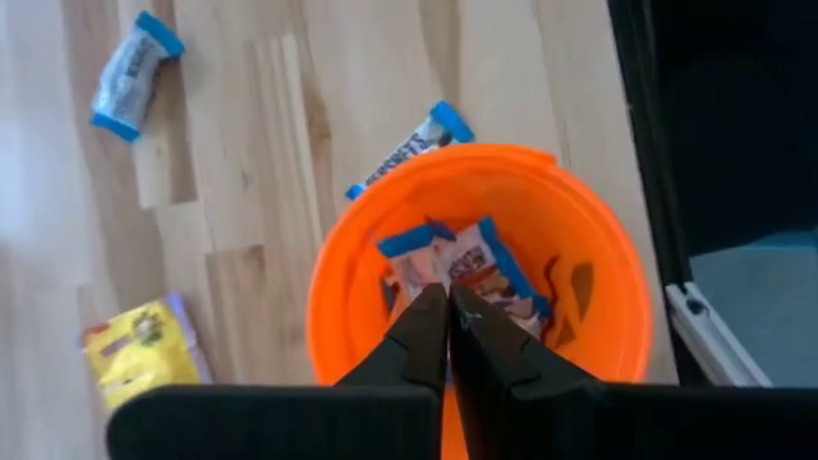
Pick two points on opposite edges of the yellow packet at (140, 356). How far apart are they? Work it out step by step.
True span ≈ 7.6 cm
Opposite edges: (95, 374), (195, 336)
Apparent span = √((195 − 95)² + (374 − 336)²) = 107 px
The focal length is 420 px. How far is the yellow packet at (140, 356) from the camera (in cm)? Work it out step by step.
Distance = focal length × true span ÷ apparent span = 420 × 7.6 ÷ 107 = 29.8 cm
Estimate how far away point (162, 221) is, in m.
0.304
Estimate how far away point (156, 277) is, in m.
0.302
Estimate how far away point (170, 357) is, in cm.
28.8
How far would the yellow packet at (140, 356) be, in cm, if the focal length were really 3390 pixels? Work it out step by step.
Distance = focal length × true span ÷ apparent span = 3390 × 7.6 ÷ 107 = 240.8 cm
